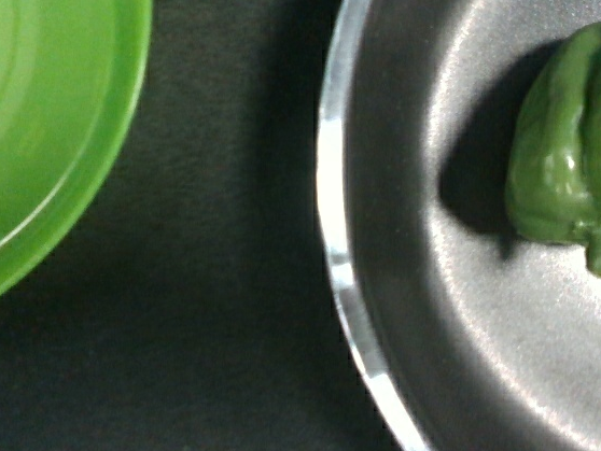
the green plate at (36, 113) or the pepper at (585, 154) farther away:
green plate
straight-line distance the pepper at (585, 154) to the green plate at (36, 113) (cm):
14
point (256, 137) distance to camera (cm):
18
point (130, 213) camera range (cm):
18
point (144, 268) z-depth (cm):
18
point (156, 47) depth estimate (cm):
19
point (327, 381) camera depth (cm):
18
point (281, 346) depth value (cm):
18
